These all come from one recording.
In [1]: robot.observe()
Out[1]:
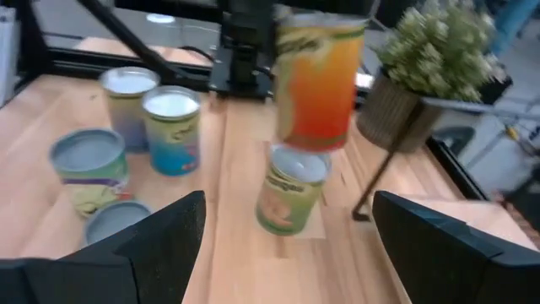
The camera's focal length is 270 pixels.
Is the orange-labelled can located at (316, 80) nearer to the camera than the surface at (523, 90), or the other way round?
The orange-labelled can located at (316, 80).
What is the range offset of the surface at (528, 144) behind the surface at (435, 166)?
About 1727 millimeters.
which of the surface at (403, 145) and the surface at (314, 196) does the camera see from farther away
The surface at (403, 145).
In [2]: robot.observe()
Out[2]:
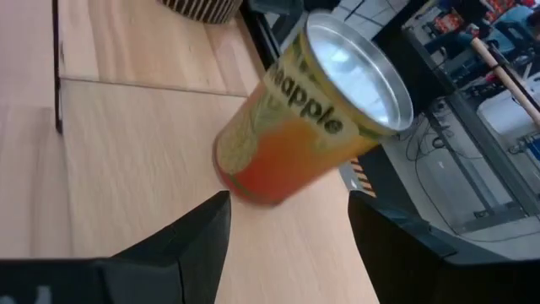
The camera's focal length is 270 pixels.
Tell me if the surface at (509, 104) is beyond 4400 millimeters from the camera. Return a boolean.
False
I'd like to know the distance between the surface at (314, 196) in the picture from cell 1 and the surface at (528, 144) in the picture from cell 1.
About 2828 millimeters.
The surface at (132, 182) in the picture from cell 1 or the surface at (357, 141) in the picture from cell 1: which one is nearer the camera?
The surface at (132, 182) in the picture from cell 1.
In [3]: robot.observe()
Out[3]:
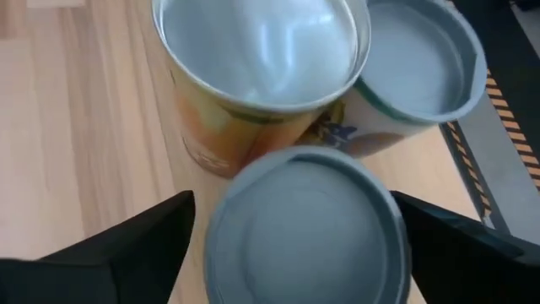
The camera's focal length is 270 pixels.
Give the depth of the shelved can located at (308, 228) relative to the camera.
About 87 millimeters.
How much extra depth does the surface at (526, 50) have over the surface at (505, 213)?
About 290 millimeters.
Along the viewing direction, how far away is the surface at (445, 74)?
About 117 millimeters.
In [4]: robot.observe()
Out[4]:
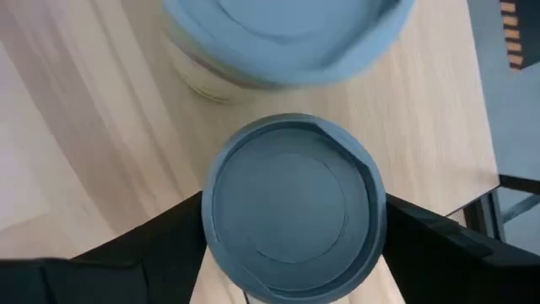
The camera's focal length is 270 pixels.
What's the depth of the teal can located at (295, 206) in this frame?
About 94 millimeters.
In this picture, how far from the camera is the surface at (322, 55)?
About 65 millimeters.
